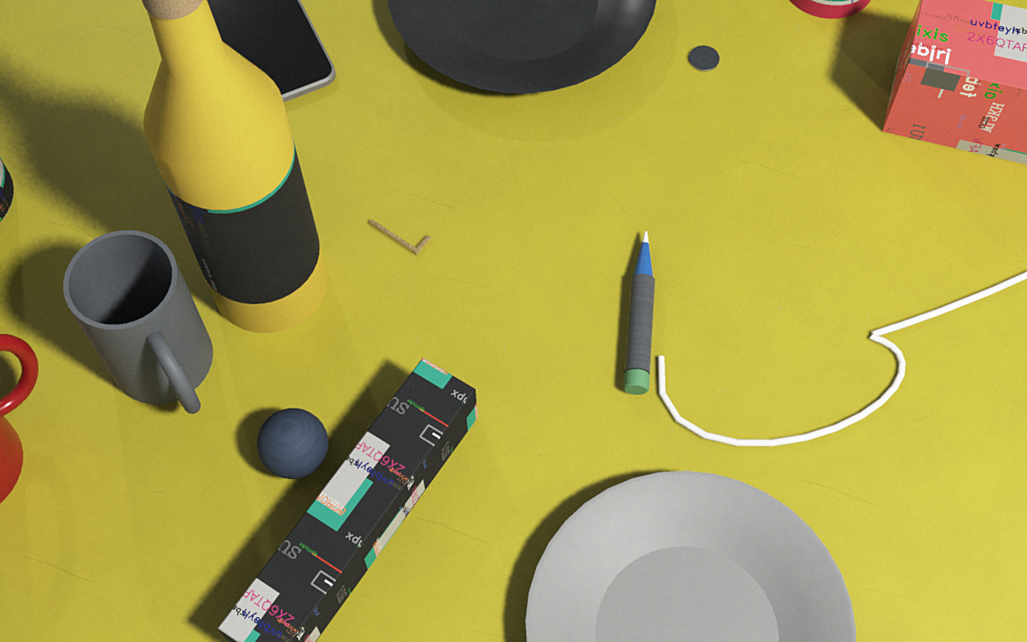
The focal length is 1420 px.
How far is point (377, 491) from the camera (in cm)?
81.8
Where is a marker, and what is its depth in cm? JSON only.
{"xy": [639, 324], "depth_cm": 89.8}
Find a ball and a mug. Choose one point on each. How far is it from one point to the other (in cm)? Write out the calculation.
Ball: pixel (292, 443), depth ≈ 83.6 cm
Mug: pixel (127, 294), depth ≈ 88.7 cm
Offset in the image plane ≈ 14.2 cm
Depth offset = 88.7 - 83.6 = 5.1 cm
Distance = √(offset in the image plane² + depth offset²) = √(14.2² + 5.1²) = 15.1 cm
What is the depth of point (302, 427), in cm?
84.1
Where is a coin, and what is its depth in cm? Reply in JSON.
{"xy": [704, 58], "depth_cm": 101.1}
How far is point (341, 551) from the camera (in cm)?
80.2
